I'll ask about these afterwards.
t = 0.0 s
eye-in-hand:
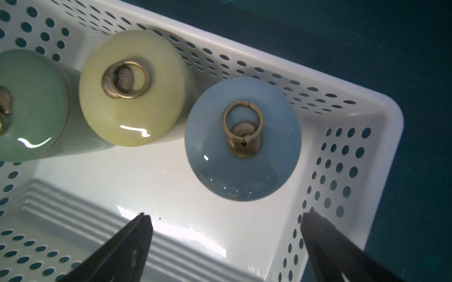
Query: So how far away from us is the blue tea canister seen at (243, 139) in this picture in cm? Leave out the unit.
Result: 9.4
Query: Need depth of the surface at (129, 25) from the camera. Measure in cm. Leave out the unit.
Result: 13.2
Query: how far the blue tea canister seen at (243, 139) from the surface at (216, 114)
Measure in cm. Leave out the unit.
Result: 2.2
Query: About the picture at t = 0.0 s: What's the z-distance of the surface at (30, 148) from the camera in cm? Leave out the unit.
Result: 11.3
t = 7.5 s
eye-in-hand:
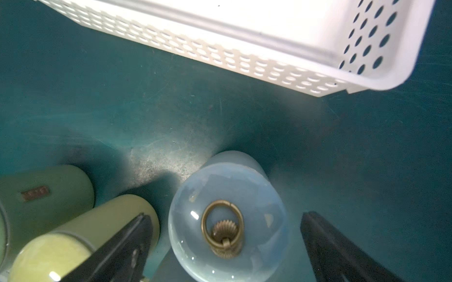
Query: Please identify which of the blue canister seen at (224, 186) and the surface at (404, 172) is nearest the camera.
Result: blue canister seen at (224, 186)
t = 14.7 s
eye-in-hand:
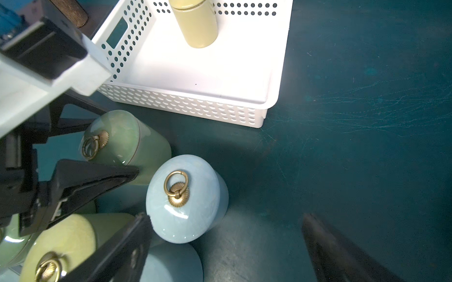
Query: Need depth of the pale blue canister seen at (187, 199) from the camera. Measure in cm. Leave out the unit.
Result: 16.6
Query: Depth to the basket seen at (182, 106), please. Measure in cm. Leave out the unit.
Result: 27.0
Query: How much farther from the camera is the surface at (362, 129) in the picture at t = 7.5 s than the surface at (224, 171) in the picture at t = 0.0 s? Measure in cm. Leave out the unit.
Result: 8.1
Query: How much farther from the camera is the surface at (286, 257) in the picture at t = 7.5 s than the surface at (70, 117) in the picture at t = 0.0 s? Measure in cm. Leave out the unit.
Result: 8.0
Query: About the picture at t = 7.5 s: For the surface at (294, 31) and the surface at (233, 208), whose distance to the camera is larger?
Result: surface at (294, 31)
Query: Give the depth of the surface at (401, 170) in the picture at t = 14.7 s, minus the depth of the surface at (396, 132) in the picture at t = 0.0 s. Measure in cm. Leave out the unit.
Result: 12.3
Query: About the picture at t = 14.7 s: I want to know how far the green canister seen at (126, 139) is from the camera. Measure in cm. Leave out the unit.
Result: 19.0
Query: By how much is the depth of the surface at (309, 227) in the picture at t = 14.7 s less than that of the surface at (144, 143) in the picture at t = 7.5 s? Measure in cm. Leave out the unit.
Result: 11.0
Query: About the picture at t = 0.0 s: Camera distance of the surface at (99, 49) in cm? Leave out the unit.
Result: 10.8
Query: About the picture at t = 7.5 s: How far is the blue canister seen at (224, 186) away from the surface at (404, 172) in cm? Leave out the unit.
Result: 21.1
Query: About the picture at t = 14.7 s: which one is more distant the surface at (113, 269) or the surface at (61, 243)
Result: surface at (61, 243)
